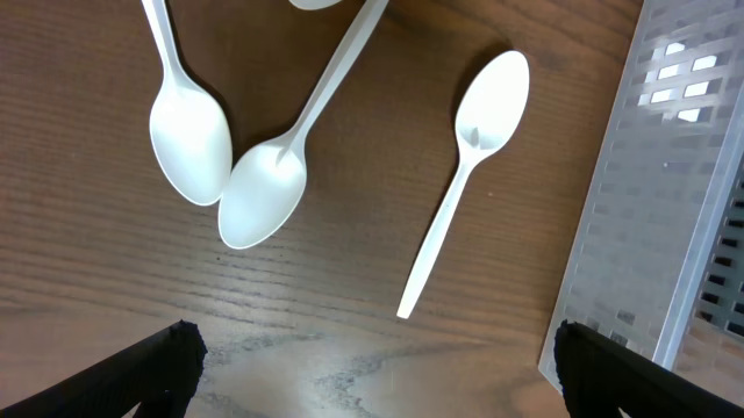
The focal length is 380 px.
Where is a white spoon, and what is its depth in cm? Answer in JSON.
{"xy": [494, 100], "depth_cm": 21.8}
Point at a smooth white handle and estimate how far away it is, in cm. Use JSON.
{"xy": [443, 220], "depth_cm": 23.1}
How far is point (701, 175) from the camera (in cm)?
17.5
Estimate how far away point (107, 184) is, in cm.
19.2
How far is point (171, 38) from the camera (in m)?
0.186
